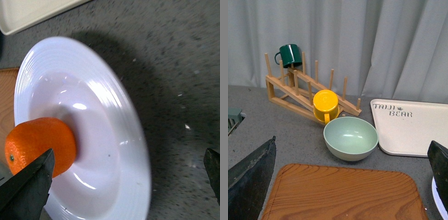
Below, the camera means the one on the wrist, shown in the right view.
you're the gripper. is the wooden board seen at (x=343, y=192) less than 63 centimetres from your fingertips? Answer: Yes.
